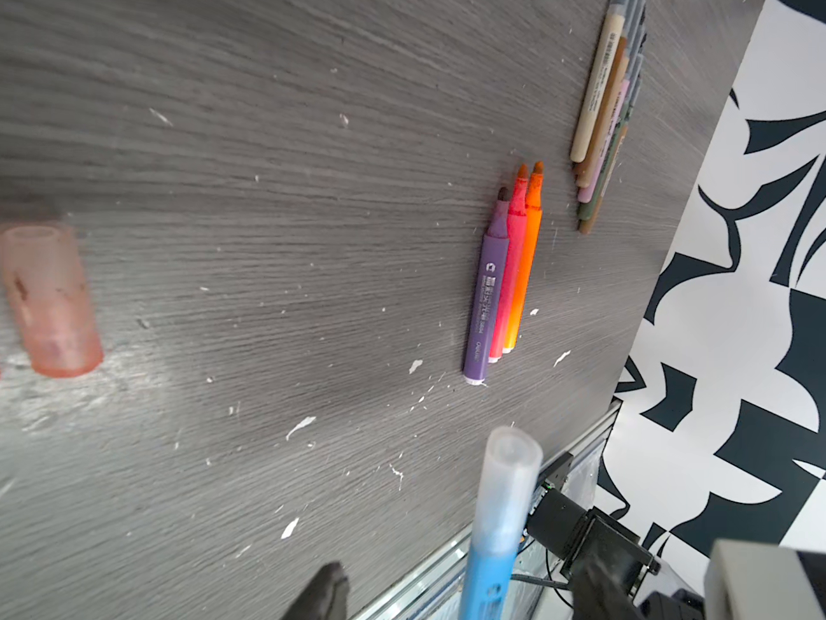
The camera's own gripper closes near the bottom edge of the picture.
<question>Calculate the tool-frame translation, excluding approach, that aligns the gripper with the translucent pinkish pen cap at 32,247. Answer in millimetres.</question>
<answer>left 98 mm / up 63 mm</answer>
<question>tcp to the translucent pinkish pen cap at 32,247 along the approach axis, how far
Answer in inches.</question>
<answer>~1.4 in</answer>
